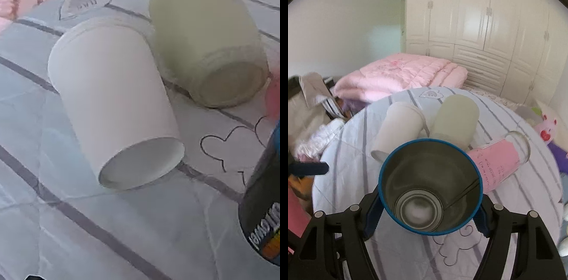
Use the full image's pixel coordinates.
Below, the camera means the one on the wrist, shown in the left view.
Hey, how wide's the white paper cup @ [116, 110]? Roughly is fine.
6 centimetres

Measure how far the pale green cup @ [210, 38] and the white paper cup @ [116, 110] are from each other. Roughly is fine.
8 centimetres

